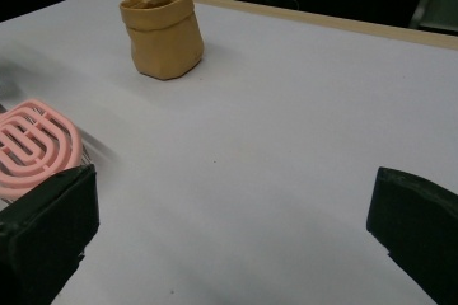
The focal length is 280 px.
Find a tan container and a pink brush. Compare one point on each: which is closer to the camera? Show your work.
Tan container: at (160, 20), depth ≈ 26.4 cm
Pink brush: at (23, 145), depth ≈ 20.7 cm
Depths: 20.7 < 26.4
Closer: pink brush
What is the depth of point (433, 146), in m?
0.208
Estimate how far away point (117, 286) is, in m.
0.160
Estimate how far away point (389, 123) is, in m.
0.230
